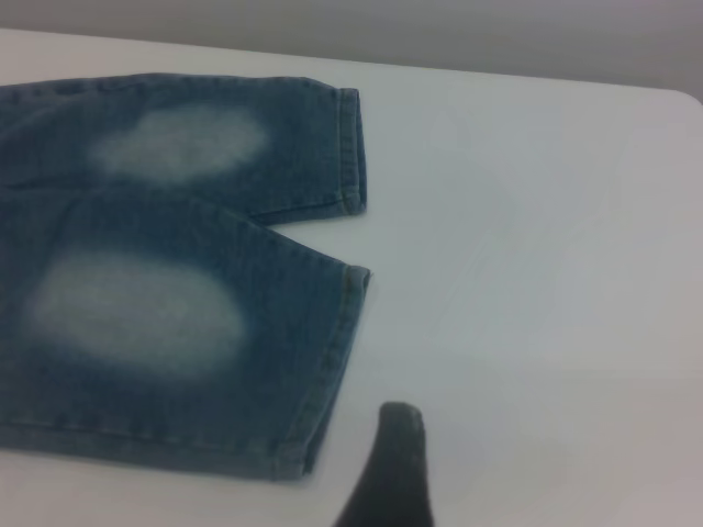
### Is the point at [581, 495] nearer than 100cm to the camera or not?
Yes

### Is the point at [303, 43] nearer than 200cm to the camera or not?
Yes

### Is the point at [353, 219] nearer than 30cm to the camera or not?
No

